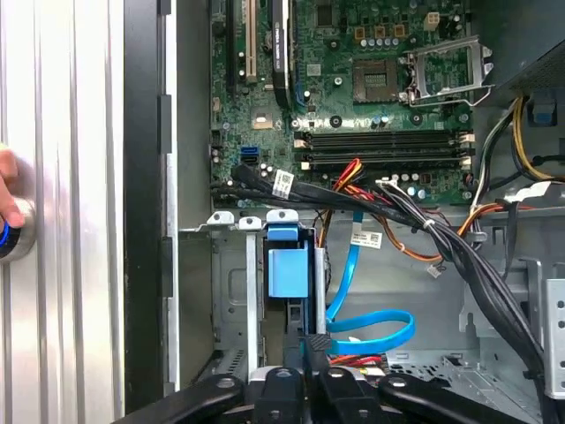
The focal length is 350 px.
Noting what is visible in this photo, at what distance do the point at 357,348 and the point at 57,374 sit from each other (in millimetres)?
343

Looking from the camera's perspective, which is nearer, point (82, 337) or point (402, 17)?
point (402, 17)

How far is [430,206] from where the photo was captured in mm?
327

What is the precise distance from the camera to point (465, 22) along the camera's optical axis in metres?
0.327

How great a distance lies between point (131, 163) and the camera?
18.1 cm

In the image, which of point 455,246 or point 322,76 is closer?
point 455,246

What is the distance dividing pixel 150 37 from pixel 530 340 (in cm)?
27.7

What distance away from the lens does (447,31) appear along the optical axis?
1.069 feet

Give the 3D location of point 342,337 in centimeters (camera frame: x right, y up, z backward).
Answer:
(6.1, -11.8, -33.9)

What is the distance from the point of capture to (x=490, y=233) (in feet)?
0.920

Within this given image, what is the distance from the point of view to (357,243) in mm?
287

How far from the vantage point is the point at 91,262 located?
1.198 ft

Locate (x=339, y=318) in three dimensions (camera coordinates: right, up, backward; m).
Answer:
(0.057, -0.100, -0.341)

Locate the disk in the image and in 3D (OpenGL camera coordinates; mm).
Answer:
[287,265], at (4, -27, -191)

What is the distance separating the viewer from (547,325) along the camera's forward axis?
17.8 cm

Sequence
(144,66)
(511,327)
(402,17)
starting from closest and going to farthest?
1. (144,66)
2. (511,327)
3. (402,17)

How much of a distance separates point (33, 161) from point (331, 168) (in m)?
0.315

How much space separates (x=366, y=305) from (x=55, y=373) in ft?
1.086
